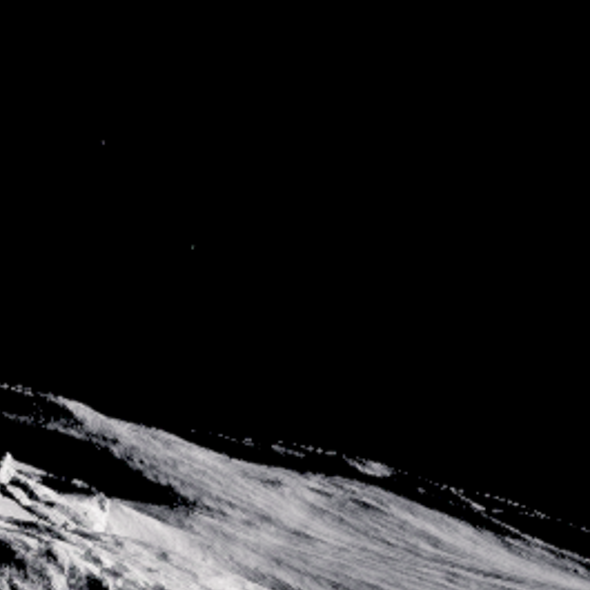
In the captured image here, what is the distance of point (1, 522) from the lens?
27.4 feet

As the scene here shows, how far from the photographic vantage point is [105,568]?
770 centimetres

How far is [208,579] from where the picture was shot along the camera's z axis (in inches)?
584

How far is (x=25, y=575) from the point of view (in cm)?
654
